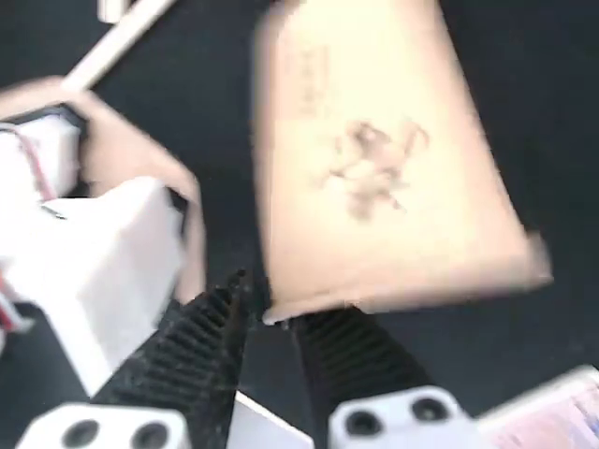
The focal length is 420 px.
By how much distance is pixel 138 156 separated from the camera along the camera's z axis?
186mm

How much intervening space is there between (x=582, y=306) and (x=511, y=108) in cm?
11.9

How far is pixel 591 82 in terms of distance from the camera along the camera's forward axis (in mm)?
172

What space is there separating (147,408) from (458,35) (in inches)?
6.42

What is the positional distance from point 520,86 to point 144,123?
15.6 cm

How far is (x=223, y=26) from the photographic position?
16.4 centimetres

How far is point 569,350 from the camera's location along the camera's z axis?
0.23 m

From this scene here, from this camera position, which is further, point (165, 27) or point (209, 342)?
point (165, 27)

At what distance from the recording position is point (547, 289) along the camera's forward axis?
217mm

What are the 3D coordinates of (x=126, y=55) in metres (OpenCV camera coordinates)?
(-0.066, -0.065, 0.169)

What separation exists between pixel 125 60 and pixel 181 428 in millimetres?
146

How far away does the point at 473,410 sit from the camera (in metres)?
0.26

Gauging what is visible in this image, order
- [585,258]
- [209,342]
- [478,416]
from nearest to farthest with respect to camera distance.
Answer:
1. [209,342]
2. [585,258]
3. [478,416]

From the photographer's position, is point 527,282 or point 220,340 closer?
point 220,340

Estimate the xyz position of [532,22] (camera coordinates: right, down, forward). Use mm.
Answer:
(91, -75, 162)

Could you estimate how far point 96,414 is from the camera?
76 mm

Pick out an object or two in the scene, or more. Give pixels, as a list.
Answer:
- held paper cup (374, 167)

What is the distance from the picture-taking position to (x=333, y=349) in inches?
3.79
